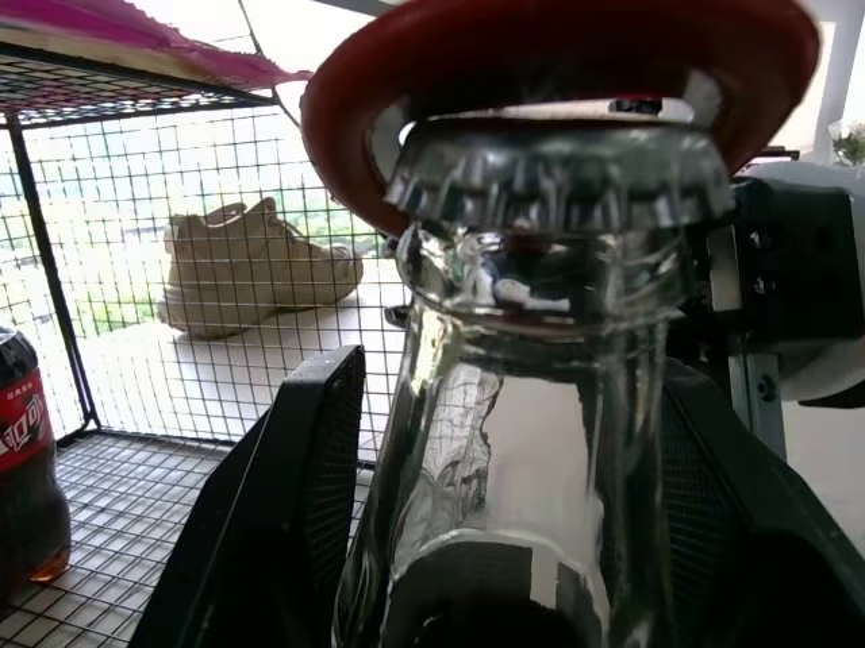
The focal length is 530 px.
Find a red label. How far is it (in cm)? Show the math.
Pixel: (25, 425)
Edges: (26, 378), (26, 459)
Size in the image = 459 - 378 = 81 px
Real size ≈ 3.1 cm
Distance = focal length · real size / size in the image = 530 · 3.1 / 81 = 20.3 cm
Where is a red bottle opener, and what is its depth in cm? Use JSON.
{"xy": [437, 57], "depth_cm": 5.5}
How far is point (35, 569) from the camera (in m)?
0.214
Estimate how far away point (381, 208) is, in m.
0.076
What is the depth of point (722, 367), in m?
0.135
